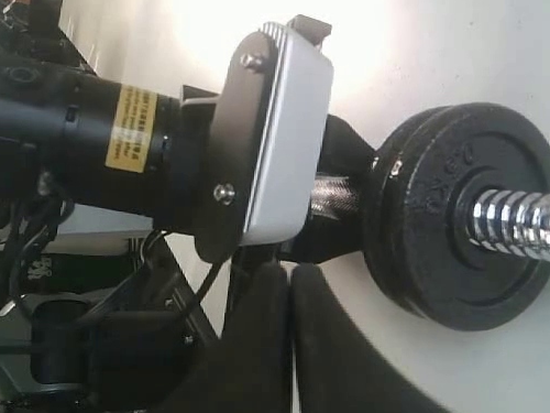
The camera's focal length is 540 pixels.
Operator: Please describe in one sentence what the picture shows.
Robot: The picture shows black robotic equipment with a silver-grey casing beside a dumbbell that has black weight plates and a threaded metal bar, above a pale surface.
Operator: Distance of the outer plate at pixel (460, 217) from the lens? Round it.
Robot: 0.19 m.
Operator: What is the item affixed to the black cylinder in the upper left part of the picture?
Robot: It is a yellow label with printed text.
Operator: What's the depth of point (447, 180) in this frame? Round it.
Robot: 0.19 m.
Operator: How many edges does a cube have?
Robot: A cube has twelve edges.
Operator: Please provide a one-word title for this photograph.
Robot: Dumbbell
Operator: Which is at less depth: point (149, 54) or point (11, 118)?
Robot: Point (11, 118).
